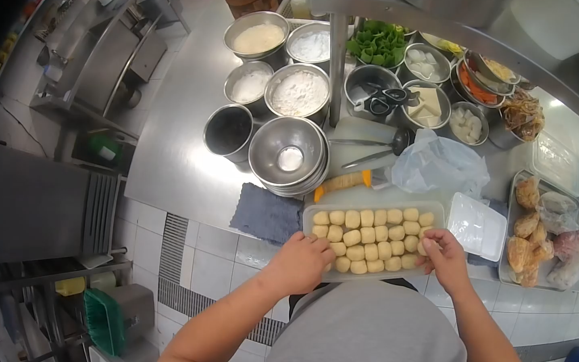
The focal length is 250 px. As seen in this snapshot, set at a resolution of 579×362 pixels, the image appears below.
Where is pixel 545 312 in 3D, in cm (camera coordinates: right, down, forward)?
(145.4, 73.6, 68.2)

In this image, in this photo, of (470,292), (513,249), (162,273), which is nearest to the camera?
(470,292)

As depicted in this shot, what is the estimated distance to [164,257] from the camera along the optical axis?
1.399 metres

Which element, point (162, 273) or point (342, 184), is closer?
point (342, 184)

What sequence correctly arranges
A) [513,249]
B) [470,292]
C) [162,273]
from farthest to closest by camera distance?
[162,273] > [513,249] > [470,292]

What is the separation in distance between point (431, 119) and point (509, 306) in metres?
1.355

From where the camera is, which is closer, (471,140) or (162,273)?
(471,140)

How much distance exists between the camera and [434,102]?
0.490 meters

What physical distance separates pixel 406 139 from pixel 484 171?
22.0cm

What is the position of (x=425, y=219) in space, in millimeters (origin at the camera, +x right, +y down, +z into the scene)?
(296, 80, 477)

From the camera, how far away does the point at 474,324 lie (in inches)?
11.37

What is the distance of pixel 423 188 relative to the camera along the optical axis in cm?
49.6

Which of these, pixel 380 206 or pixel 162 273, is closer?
pixel 380 206

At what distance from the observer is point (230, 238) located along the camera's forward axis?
1.347 meters

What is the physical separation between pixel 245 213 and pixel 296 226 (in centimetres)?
13.1

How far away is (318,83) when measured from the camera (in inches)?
22.48

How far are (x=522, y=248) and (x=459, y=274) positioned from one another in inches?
11.02

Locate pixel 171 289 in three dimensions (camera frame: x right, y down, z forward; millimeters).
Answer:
(-802, 652, 1367)

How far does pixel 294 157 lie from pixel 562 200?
735mm

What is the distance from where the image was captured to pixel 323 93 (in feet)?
1.861

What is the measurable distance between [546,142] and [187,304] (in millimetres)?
1887

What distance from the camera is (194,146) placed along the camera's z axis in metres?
0.675

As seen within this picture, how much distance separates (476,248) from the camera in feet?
1.427
